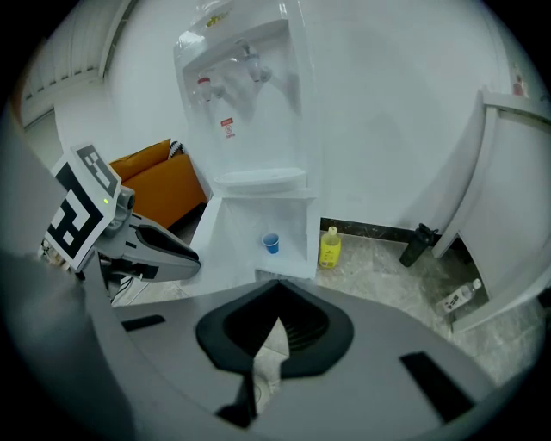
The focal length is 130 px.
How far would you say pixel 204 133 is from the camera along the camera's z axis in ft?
0.853

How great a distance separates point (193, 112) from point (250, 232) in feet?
1.465

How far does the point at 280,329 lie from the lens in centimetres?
37.1

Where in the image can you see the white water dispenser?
[249,104]

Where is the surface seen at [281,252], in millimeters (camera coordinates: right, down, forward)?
(8, 164, 562)

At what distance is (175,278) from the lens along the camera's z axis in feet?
0.379

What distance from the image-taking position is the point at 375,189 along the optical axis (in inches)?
18.82

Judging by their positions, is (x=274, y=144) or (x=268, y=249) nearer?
(x=274, y=144)

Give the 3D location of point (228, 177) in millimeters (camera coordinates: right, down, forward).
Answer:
(-124, -93, 299)

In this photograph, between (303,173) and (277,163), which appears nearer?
(303,173)

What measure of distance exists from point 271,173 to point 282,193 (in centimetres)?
4.9

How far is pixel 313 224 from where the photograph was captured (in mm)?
367

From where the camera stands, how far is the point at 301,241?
1.915 feet

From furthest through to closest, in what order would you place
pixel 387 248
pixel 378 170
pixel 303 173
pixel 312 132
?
pixel 387 248, pixel 378 170, pixel 303 173, pixel 312 132

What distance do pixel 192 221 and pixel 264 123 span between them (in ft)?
3.535

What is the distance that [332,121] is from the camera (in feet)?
1.298

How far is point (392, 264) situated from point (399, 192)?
334 millimetres

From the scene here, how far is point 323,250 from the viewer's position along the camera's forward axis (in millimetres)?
480
